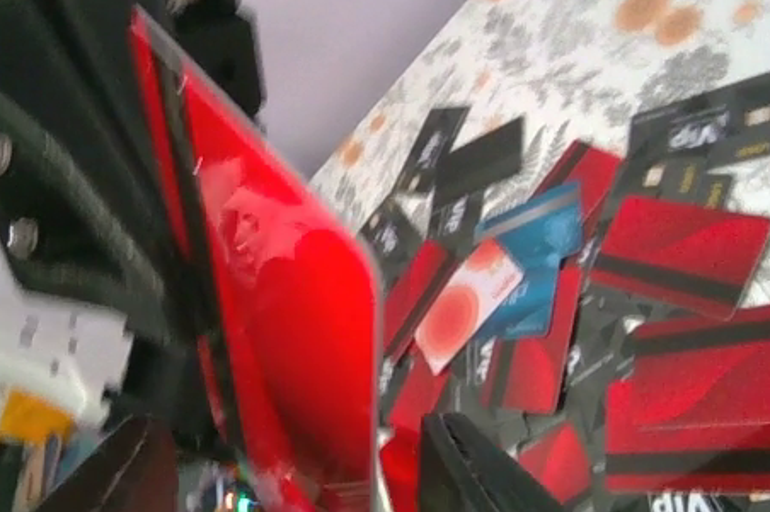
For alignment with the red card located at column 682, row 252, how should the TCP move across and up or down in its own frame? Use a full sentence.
To line the gripper up with the red card located at column 682, row 252 in its own frame, it should move 192 millimetres to the right and 117 millimetres down.
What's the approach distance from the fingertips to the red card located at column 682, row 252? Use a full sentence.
For the fingertips to be even with the red card located at column 682, row 252, the arm must advance 258 millimetres.
